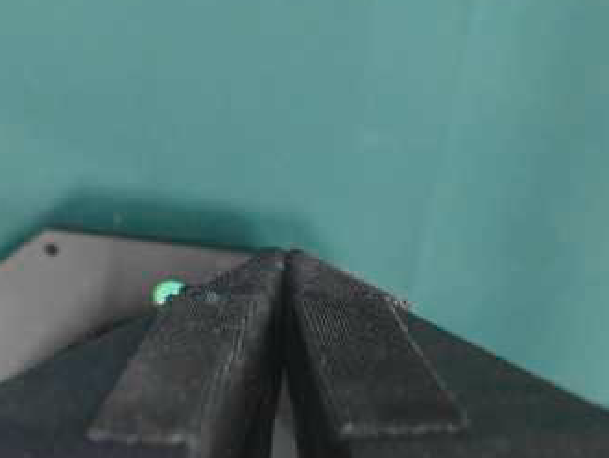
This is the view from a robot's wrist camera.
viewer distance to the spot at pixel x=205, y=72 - 16.3 in.
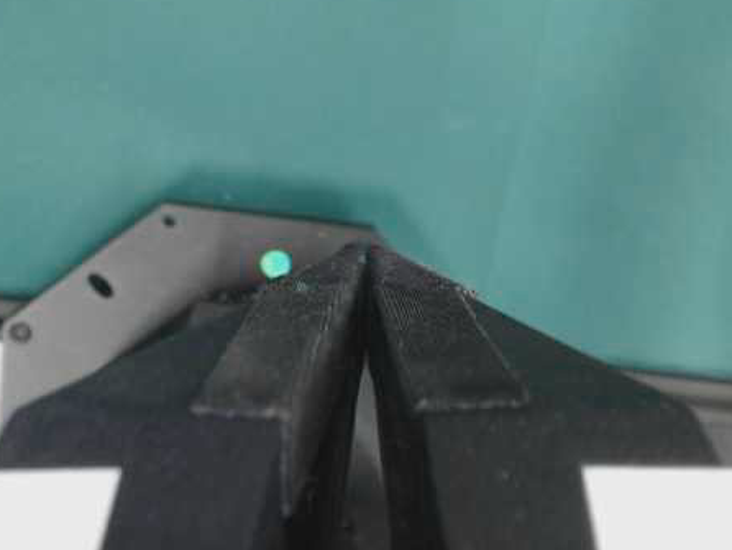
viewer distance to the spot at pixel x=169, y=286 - 16.5 in.
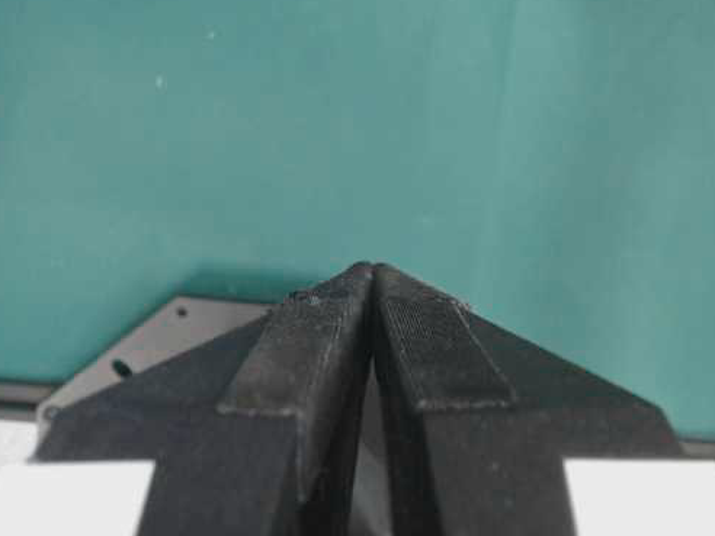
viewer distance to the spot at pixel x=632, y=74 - 16.7 in.
